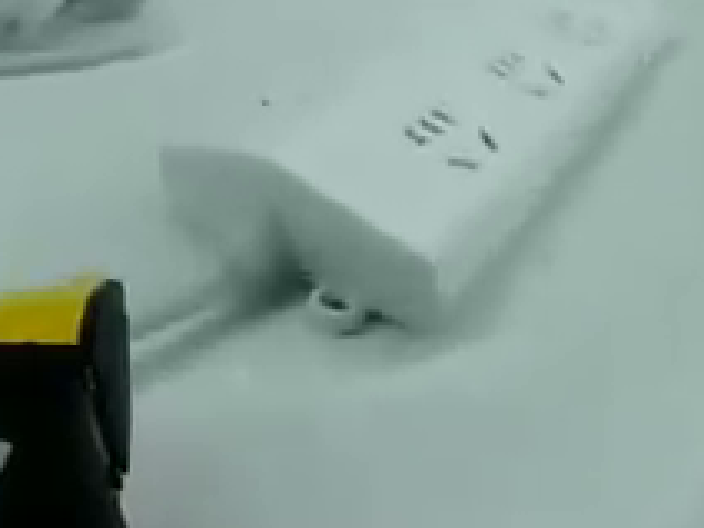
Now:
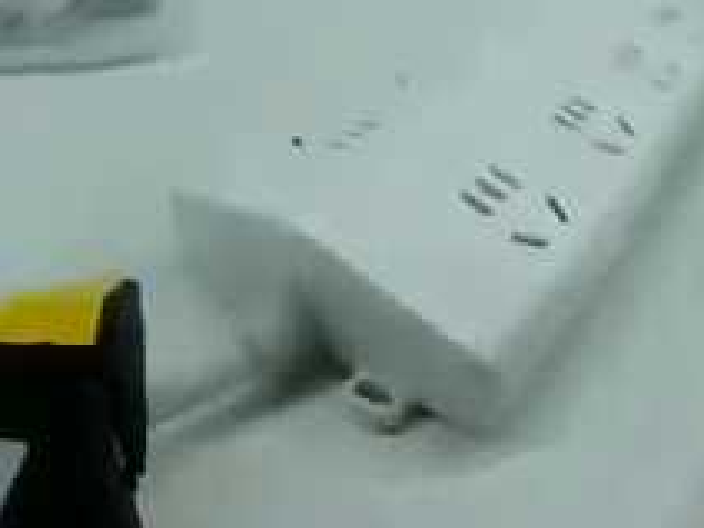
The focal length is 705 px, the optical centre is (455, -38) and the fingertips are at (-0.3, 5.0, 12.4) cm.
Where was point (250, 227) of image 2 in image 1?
[231, 171]
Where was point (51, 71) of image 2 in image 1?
[48, 70]
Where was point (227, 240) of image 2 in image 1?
[210, 190]
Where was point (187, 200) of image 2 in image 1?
[174, 156]
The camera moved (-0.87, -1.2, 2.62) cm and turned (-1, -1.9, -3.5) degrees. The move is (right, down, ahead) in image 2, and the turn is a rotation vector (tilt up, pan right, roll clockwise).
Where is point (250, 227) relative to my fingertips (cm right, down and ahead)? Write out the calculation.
In image 1: (231, 171)
Lens distortion: too large to triangulate
Depth ≈ 13.6 cm
Right of the camera ≈ -4.3 cm
Down from the camera ≈ 5.5 cm
From the fingertips = (right, down, depth) − fingertips = (-4.3, 5.5, 13.6) − (-0.3, 5.0, 12.4) = (-4.0, 0.5, 1.2) cm
If I closed now, would that point be between the fingertips? maybe
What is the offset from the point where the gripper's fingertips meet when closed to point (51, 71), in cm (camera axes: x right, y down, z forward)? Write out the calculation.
In image 1: (48, 70)
Lens distortion: too large to triangulate
Depth ≈ 24.4 cm
Right of the camera ≈ -16.0 cm
Down from the camera ≈ 4.3 cm
From the fingertips = (right, down, depth) − fingertips = (-16.0, 4.3, 24.4) − (-0.3, 5.0, 12.4) = (-15.7, -0.7, 12.0) cm
If I closed now, would that point be between the fingertips? no
